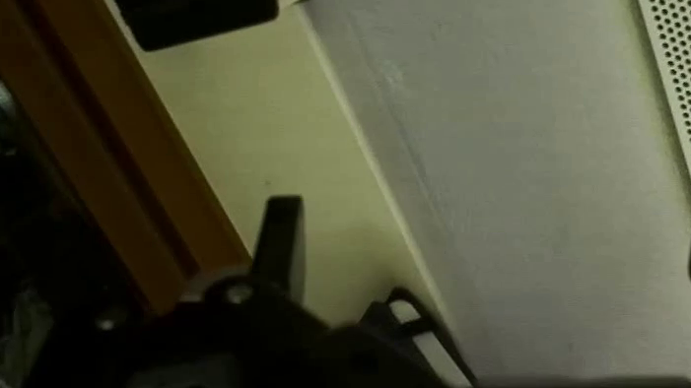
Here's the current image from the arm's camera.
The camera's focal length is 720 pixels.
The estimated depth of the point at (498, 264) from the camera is 30 cm.
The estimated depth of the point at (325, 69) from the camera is 25 cm.
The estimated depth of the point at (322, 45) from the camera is 24 cm.
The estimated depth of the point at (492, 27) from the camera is 30 cm.
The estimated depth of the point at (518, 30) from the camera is 31 cm.
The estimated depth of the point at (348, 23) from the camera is 25 cm.
